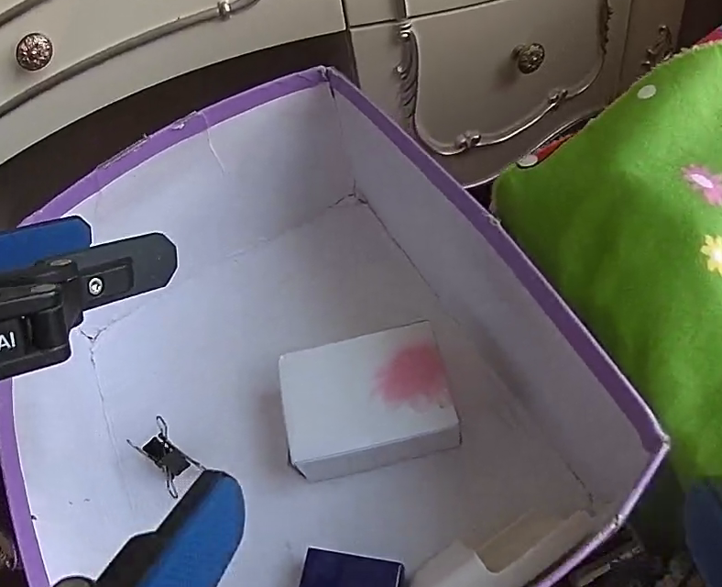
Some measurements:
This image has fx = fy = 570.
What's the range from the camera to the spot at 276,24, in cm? 37.4 centimeters.
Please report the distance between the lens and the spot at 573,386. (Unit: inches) 8.8 inches.
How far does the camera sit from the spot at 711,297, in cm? 18.2 centimeters.
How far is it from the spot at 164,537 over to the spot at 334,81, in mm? 300 millimeters.
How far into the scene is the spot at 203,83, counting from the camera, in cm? 40.4 centimeters.
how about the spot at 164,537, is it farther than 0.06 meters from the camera Yes.
